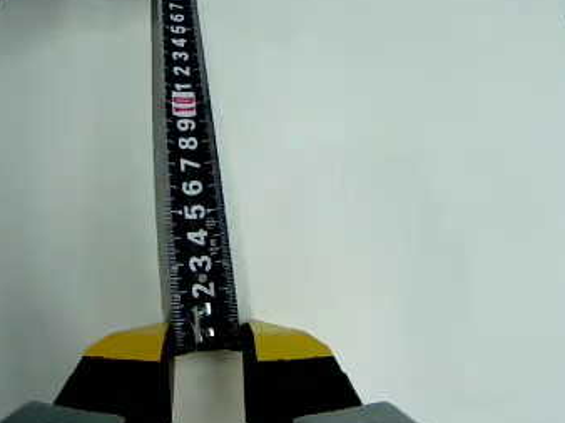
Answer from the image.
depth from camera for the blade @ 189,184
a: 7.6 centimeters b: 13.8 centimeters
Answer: b
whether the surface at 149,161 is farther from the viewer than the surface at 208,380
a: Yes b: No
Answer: a
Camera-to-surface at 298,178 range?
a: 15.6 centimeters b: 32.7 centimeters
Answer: a
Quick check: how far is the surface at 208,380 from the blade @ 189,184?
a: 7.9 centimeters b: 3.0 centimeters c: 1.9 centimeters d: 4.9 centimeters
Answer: a
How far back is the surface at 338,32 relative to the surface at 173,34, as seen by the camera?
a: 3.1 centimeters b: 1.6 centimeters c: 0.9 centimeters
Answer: a
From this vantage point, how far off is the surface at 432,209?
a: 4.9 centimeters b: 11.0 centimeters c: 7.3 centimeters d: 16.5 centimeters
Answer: d
